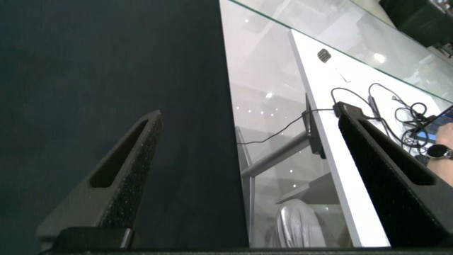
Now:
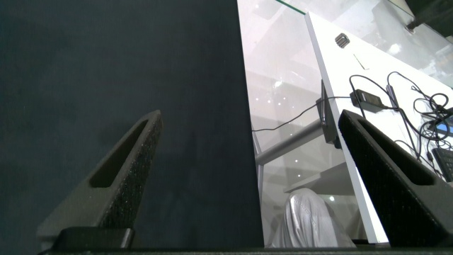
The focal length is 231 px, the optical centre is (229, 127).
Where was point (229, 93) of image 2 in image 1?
[215, 109]
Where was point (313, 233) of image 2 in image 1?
[304, 244]
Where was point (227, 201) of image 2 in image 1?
[213, 214]
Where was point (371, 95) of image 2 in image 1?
[352, 107]
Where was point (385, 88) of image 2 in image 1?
[367, 100]
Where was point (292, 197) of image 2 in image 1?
[283, 209]
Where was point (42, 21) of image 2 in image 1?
[35, 48]
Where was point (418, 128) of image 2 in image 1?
[400, 136]
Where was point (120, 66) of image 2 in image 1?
[109, 87]
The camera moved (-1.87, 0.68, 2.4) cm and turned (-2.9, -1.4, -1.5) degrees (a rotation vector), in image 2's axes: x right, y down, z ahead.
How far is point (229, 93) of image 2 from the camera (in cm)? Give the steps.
In image 1: (215, 109)
Lens distortion: small
With the camera's turn undone = (215, 109) rotated by (2.9, 1.4, 1.5) degrees = (221, 97)
Parallax in x = 221 - 229 = -8 px, too small to triangulate
Estimated depth ≈ 49.3 cm
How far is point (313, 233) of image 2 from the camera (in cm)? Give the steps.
In image 1: (304, 244)
Lens distortion: small
With the camera's turn undone = (304, 244) rotated by (2.9, 1.4, 1.5) degrees = (305, 232)
Parallax in x = 305 - 313 = -8 px, too small to triangulate
Estimated depth ≈ 77.3 cm
